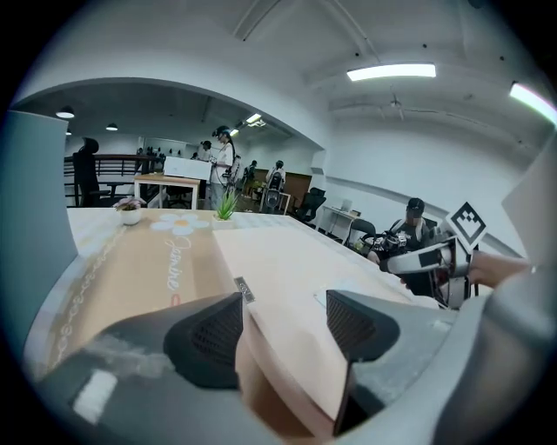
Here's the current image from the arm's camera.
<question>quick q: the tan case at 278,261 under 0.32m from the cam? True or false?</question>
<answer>true</answer>
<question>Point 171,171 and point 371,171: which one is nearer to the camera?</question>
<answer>point 171,171</answer>
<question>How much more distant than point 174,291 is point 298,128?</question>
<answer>2.13m</answer>
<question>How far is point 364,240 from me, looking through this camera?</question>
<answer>2.19m</answer>
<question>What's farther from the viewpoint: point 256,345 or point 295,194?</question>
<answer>point 295,194</answer>
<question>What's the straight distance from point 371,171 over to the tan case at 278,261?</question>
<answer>3.05m</answer>
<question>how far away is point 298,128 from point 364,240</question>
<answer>2.55m</answer>
